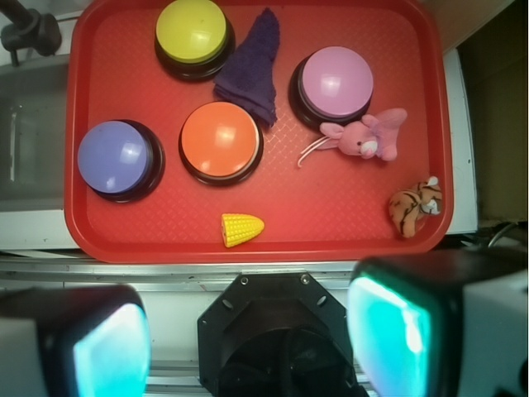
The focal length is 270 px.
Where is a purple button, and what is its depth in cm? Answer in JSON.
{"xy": [336, 76], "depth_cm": 25.6}
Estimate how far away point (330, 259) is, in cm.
26.9
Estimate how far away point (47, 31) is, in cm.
28.1
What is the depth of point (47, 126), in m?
0.303
